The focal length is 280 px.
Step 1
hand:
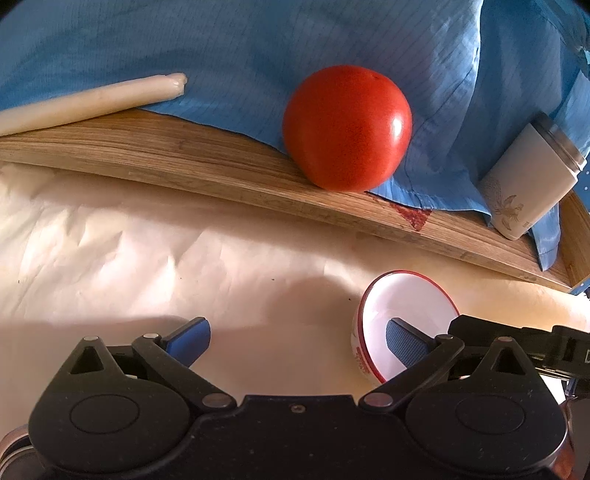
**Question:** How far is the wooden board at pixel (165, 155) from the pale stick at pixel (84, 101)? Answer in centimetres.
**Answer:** 8.1 centimeters

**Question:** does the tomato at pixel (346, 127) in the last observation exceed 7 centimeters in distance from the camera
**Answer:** Yes

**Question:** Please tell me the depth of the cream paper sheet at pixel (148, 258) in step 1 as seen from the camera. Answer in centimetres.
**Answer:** 16.6 centimeters

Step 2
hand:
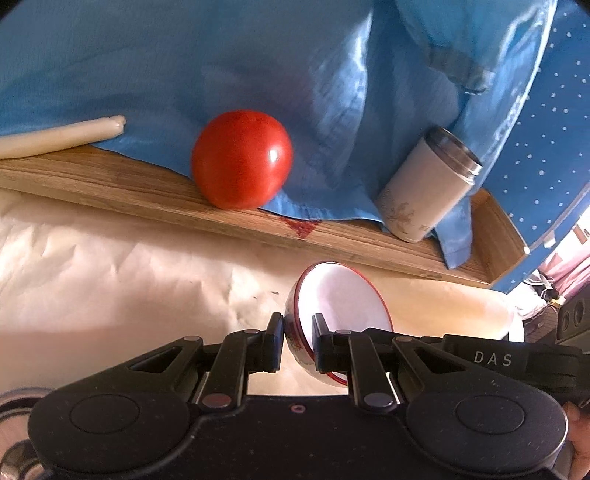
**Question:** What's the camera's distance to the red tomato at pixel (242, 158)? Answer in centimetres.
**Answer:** 16.4 centimeters

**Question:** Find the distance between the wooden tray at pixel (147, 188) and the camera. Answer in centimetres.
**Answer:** 18.0 centimeters

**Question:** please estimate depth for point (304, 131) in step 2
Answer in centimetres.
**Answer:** 21.4 centimeters

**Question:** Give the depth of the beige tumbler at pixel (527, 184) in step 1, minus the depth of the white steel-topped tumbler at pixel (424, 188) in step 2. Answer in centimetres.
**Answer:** -6.9 centimeters

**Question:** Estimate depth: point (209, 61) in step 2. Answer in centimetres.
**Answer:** 15.6 centimeters

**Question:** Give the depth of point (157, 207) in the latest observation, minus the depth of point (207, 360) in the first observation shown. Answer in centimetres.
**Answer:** 2.8 centimeters

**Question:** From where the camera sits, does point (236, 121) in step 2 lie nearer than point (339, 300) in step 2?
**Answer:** Yes

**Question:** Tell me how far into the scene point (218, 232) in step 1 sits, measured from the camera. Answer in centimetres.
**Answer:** 18.6 centimeters

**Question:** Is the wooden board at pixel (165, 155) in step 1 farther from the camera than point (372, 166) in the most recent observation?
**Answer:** No

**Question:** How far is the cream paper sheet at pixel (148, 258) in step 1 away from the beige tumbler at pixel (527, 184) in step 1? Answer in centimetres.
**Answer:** 29.3 centimeters

